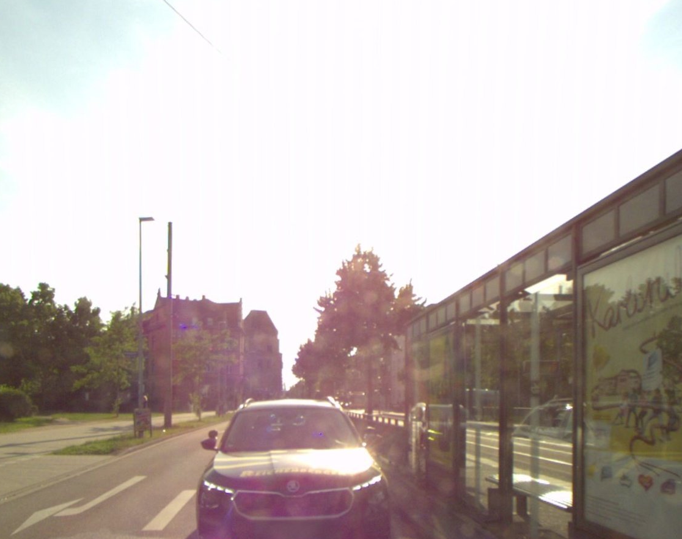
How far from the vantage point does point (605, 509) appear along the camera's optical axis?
3.50m

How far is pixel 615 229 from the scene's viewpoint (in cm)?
384

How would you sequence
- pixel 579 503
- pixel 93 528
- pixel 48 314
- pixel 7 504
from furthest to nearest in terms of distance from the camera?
pixel 48 314, pixel 7 504, pixel 93 528, pixel 579 503

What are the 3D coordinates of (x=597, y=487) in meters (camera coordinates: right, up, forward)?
(1.68, -1.43, 3.62)

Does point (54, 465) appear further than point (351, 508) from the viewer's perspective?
Yes

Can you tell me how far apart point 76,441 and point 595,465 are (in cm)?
1938

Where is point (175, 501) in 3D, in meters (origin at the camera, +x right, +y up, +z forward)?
(-2.71, -3.73, 8.29)

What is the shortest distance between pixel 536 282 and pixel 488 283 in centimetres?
214

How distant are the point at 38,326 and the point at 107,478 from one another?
50.9m

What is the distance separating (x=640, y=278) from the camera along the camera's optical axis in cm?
351

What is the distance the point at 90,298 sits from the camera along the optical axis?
2355 inches

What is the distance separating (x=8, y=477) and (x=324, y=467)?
895 centimetres

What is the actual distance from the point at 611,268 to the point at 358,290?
521 inches

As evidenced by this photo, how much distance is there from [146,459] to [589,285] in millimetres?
13537

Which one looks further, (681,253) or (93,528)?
(93,528)

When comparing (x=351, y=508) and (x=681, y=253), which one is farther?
(x=351, y=508)

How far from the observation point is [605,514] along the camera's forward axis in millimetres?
3498

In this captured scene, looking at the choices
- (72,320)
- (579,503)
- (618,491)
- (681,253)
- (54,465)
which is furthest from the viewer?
(72,320)

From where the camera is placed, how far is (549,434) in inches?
921

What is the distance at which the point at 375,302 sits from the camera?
1658 centimetres

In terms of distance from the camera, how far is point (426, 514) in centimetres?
688

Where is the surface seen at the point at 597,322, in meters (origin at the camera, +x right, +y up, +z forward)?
(1.66, -0.38, 3.88)

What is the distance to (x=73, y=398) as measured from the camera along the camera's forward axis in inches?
2572
